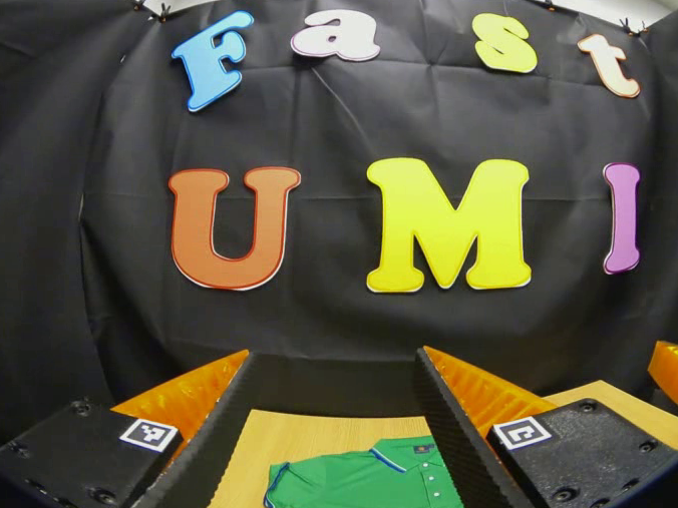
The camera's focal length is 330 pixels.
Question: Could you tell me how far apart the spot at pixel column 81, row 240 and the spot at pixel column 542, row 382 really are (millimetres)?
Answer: 1155

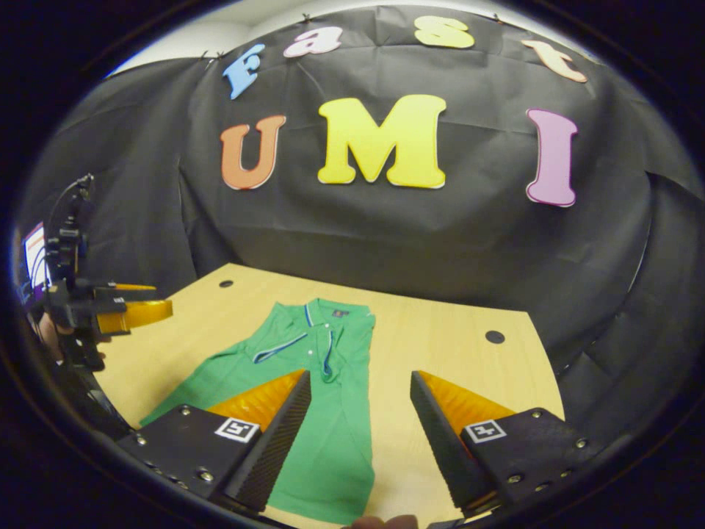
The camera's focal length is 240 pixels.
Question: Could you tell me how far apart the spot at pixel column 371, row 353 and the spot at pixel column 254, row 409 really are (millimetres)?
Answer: 388

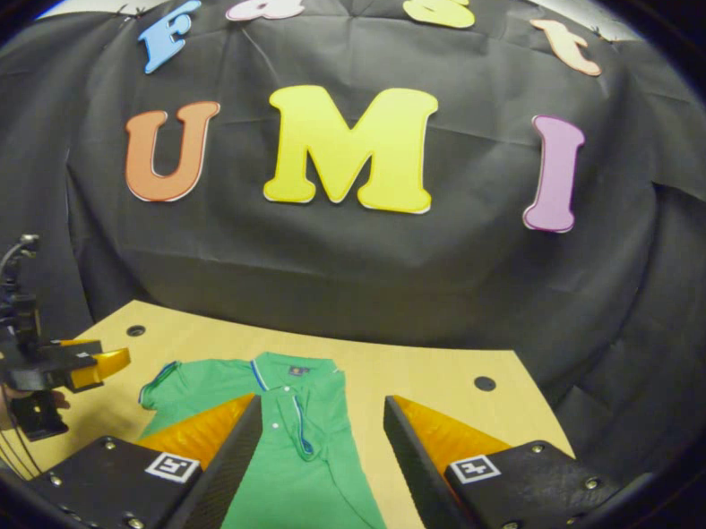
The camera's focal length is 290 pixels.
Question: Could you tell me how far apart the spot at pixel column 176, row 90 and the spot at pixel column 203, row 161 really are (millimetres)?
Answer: 282

